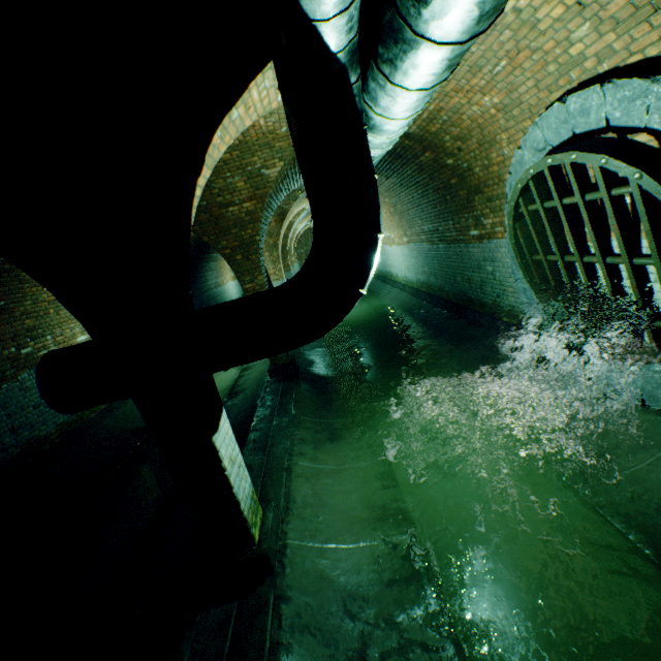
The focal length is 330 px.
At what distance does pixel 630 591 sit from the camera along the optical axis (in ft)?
8.34

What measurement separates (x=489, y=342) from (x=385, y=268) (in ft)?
33.1

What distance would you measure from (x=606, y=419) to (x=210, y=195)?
678 cm

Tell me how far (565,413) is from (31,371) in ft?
31.4

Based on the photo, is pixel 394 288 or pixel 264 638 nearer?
pixel 264 638

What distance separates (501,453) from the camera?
167 inches

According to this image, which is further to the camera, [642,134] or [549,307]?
[549,307]

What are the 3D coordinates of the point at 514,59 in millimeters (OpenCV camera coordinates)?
(1889, -2778, 3387)

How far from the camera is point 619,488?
321 cm

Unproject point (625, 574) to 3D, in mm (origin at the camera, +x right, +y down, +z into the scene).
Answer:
(2365, 1959, 2650)

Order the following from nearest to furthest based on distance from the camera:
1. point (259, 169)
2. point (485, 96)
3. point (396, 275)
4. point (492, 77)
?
point (492, 77) < point (485, 96) < point (259, 169) < point (396, 275)

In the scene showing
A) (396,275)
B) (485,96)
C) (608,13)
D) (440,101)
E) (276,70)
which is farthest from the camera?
(396,275)

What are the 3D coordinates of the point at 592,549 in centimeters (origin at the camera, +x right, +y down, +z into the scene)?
(229, 192, 289)

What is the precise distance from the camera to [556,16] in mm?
2779

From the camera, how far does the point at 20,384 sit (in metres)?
6.49

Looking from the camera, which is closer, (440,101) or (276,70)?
(276,70)

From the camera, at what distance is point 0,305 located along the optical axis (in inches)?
247

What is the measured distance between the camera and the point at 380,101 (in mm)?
2414

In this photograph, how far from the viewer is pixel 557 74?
329cm

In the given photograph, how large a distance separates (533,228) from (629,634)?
4.02 m

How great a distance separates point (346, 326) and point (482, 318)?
19.0 ft

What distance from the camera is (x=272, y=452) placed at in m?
4.81

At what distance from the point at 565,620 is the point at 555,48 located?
4.83 m
